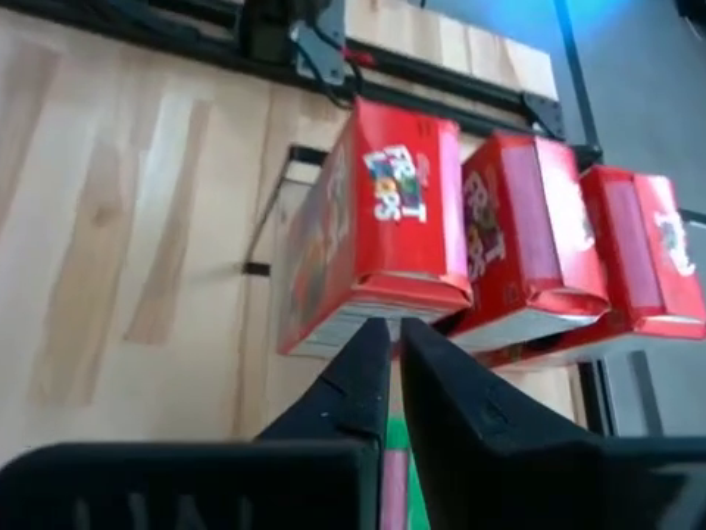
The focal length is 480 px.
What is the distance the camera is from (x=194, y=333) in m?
0.38

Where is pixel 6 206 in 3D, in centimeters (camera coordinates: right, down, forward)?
(-26.3, -4.4, 36.5)

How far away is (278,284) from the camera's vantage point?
0.26 meters

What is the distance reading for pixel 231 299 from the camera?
400mm

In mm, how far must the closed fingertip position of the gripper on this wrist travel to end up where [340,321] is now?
75

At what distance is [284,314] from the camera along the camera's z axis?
241 mm

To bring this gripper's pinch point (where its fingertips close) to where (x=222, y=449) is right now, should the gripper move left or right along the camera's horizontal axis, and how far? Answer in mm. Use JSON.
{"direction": "left", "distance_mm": 21}

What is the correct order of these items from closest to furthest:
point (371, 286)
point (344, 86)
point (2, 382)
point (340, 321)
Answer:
point (371, 286), point (340, 321), point (2, 382), point (344, 86)

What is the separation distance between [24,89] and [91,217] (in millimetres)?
130

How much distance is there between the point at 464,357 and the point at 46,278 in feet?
1.21

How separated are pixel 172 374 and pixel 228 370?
41 mm

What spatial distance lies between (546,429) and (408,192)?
10.6cm

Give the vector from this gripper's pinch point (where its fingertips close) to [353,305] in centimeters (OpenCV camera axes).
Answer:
(-1.1, -0.5, 5.3)

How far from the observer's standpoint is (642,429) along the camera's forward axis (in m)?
1.53

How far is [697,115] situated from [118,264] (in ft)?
9.24

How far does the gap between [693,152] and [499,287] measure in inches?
101.99

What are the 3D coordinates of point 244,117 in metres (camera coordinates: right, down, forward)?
(-0.105, -0.143, 0.467)

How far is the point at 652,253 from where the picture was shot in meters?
0.19

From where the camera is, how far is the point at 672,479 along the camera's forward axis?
0.119 ft

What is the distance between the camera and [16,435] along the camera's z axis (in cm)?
31.8

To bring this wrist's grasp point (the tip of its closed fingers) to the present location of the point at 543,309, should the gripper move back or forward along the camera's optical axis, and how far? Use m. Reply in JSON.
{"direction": "forward", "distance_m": 0.061}

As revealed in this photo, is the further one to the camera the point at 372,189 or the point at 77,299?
the point at 77,299

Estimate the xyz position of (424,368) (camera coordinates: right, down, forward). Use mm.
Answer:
(12, 17, 81)

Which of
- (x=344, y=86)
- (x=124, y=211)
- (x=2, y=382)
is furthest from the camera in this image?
(x=344, y=86)

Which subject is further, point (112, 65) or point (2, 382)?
point (112, 65)

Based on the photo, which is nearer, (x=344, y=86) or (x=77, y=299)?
(x=77, y=299)

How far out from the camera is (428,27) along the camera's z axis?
0.61 meters
